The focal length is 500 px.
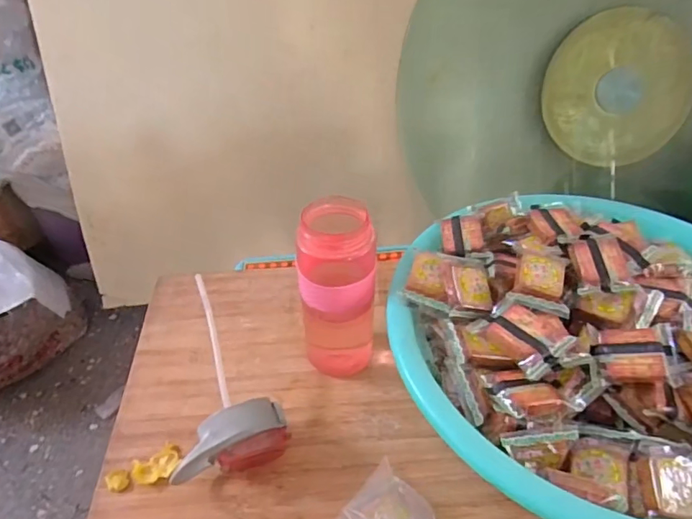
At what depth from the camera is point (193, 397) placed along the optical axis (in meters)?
0.532

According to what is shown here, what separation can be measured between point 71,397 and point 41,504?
8.72 inches

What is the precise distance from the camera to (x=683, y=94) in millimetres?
1131

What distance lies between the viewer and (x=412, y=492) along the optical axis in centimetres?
43.6

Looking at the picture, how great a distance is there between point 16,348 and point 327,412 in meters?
0.775

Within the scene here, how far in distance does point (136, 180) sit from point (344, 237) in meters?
0.823

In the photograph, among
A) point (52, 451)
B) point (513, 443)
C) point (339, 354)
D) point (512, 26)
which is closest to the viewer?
point (513, 443)

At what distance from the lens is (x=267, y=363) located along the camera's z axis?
0.561 meters

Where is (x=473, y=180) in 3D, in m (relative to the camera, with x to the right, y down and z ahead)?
(0.310, -0.191, 1.222)

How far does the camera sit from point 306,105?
115.7cm

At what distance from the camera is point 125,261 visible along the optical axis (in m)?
1.142

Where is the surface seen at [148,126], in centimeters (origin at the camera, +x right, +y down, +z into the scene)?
(-43.4, -29.2, 110.6)

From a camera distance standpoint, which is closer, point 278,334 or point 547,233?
point 547,233

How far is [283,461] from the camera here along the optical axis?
471 mm

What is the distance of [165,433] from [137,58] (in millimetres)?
893

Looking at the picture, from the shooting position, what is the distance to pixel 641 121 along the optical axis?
114.6 cm

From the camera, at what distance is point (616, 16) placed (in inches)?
42.43

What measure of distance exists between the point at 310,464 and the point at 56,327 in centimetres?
84.4

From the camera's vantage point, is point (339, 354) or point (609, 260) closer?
point (609, 260)

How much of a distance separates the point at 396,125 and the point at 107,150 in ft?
2.104

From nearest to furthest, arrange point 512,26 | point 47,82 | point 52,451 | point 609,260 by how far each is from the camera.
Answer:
point 609,260 → point 52,451 → point 47,82 → point 512,26

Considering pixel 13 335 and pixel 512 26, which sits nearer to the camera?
pixel 13 335

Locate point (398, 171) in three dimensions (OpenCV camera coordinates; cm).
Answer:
(12.3, -20.6, 117.5)
